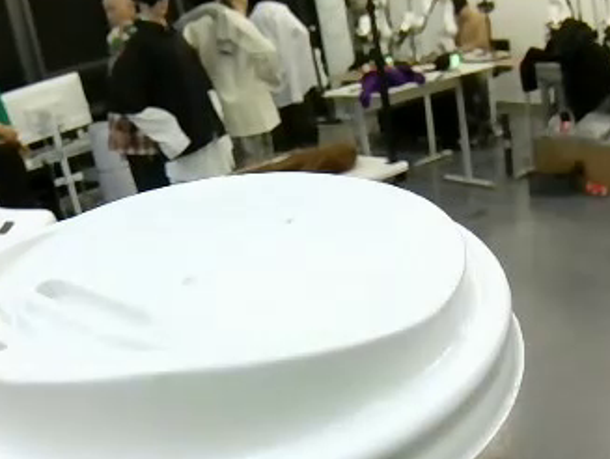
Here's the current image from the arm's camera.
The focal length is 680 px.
Quick one: the spot at pixel (73,38) nearer the lens than the spot at pixel (174,58)? Reply YES or NO.
Answer:
NO
The spot at pixel (519,213) — depth, in feet? Number only.
Answer:
14.0
Is the separation between the spot at pixel (592,21) and the camera under 40 feet? Reply YES or NO.
Answer:
YES
Calculate the distance from the spot at pixel (73,38) to the spot at pixel (558,316). Give it in feet. Number only.
Answer:
17.6
Okay, the spot at pixel (485,112) versus the spot at pixel (558,316): which one's closer to the camera?
Answer:
spot at pixel (558,316)
distance camera the spot at pixel (553,355)
Give it in feet. Number only.
Answer:
8.5
